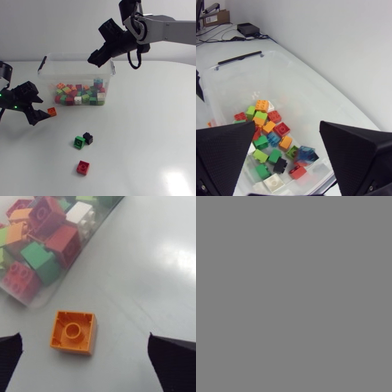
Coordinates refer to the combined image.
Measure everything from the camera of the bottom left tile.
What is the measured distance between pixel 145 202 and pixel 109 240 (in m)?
0.084

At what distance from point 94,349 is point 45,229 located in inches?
4.23

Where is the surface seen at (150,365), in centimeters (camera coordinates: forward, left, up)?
(15.6, -4.4, -5.9)

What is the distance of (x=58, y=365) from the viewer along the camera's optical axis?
16.6 cm

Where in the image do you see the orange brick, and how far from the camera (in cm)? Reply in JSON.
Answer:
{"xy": [74, 331], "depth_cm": 16.3}

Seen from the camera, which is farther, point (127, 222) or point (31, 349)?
point (127, 222)

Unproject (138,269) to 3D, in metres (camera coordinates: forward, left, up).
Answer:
(0.199, -0.041, 0.024)

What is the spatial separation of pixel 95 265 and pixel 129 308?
60 millimetres

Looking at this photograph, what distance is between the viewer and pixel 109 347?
0.552 feet

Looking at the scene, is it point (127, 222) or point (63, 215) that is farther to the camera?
point (127, 222)

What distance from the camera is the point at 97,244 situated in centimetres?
22.2

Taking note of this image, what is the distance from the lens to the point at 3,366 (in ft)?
0.282

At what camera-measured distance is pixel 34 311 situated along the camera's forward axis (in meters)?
0.193

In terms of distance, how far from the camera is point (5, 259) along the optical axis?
0.125m

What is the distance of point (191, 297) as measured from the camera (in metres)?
0.177

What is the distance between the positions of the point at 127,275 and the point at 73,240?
0.064 metres

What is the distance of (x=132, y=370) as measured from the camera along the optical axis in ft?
0.514
